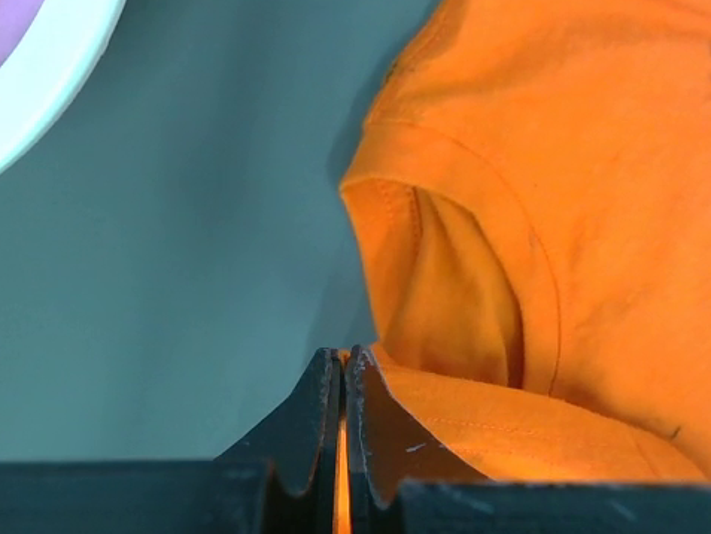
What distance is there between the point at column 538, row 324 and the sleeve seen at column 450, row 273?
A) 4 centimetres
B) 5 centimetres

A)

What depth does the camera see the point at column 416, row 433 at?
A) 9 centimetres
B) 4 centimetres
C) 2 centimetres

A)

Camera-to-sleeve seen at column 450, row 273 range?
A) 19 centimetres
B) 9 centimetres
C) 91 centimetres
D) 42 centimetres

A)

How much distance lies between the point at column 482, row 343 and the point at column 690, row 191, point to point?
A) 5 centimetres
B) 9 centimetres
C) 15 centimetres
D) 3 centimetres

B)

